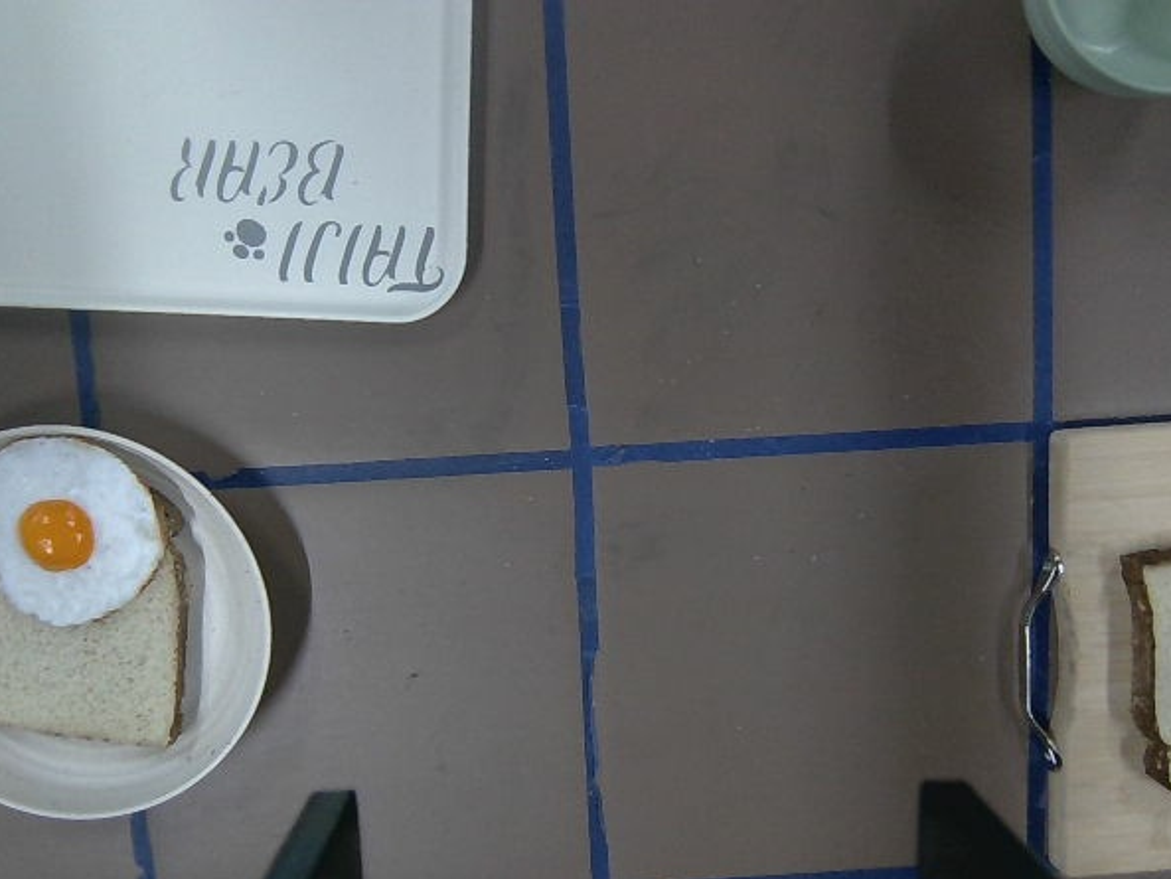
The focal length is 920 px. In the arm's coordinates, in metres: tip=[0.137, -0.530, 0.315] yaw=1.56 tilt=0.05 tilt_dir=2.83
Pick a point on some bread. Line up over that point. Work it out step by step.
Bread: pixel (1156, 573)
Going straight down, the gripper lands at: (581, 550)
Error right in the picture ≈ 0.283 m
Error up in the picture ≈ -0.015 m
Picture right, in the arm's axes = (cos(yaw), sin(yaw)) = (cos(1.56), sin(1.56)) = (0.011, 1.000)
Picture up, in the arm's axes = (-sin(yaw), cos(yaw)) = (-1.000, 0.011)
Move = error right × picture right + error up × picture up = 0.283 × (0.011, 1.000) + (-0.015) × (-1.000, 0.011) = (0.018, 0.283) m
Target = tip + move = (0.137, -0.530) + (0.018, 0.283) = (0.155, -0.247) m
Length of the move = √(0.018² + 0.283²) = 0.284 m
Already lined up (within 0.02 m)? 0.284 ≥ 0.02, so no
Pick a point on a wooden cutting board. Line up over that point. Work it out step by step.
Wooden cutting board: pixel (1120, 479)
Going straight down, the gripper lands at: (581, 550)
Error right in the picture ≈ 0.270 m
Error up in the picture ≈ 0.031 m
Picture right, in the arm's axes = (cos(yaw), sin(yaw)) = (cos(1.56), sin(1.56)) = (0.011, 1.000)
Picture up, in the arm's axes = (-sin(yaw), cos(yaw)) = (-1.000, 0.011)
Move = error right × picture right + error up × picture up = 0.270 × (0.011, 1.000) + 0.031 × (-1.000, 0.011) = (-0.028, 0.270) m
Target = tip + move = (0.137, -0.530) + (-0.028, 0.270) = (0.109, -0.260) m
Length of the move = √((-0.028)² + 0.270²) = 0.271 m
Already lined up (within 0.02 m)? 0.271 ≥ 0.02, so no
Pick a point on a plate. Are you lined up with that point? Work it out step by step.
Plate: pixel (44, 775)
Going straight down, the gripper lands at: (581, 550)
Error right in the picture ≈ -0.279 m
Error up in the picture ≈ -0.110 m
Picture right, in the arm's axes = (cos(yaw), sin(yaw)) = (cos(1.56), sin(1.56)) = (0.011, 1.000)
Picture up, in the arm's axes = (-sin(yaw), cos(yaw)) = (-1.000, 0.011)
Move = error right × picture right + error up × picture up = -0.279 × (0.011, 1.000) + (-0.110) × (-1.000, 0.011) = (0.107, -0.280) m
Target = tip + move = (0.137, -0.530) + (0.107, -0.280) = (0.244, -0.810) m
Length of the move = √(0.107² + (-0.280)²) = 0.300 m
Lined up (within 0.02 m)? 0.300 ≥ 0.02, so no
